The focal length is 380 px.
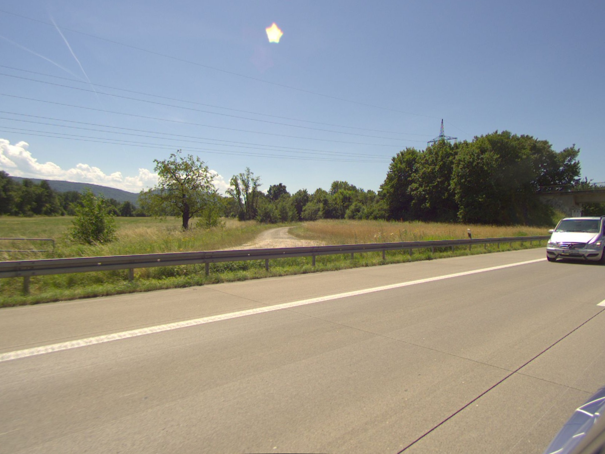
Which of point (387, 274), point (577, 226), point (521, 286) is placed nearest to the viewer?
point (521, 286)

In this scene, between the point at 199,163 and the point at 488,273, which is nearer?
the point at 488,273

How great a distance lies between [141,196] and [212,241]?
21.1m

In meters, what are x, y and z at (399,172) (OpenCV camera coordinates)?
(20.19, -11.04, 79.73)

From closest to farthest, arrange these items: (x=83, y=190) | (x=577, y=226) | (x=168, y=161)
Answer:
(x=577, y=226) < (x=83, y=190) < (x=168, y=161)

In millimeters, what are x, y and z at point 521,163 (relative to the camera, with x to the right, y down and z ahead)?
(32671, -9215, 57556)

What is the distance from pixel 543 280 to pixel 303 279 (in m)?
6.21

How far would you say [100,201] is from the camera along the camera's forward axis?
1863 centimetres

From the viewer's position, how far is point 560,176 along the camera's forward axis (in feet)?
233

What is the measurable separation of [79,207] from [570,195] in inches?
2685

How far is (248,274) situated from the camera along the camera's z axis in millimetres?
10117

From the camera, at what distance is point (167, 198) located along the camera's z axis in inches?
1711

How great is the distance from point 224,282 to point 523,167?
198 feet

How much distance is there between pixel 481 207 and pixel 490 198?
2261mm

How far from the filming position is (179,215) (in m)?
43.2

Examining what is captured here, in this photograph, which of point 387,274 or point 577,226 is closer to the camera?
point 387,274

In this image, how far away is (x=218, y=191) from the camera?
4440 cm

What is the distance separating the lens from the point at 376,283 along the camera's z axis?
9.36 meters

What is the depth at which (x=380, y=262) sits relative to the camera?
557 inches

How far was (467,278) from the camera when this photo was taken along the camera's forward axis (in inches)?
407

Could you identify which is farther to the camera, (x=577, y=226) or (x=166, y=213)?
(x=166, y=213)

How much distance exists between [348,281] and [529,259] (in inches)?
412

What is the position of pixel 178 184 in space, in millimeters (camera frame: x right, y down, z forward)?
(-13574, -4501, 40465)
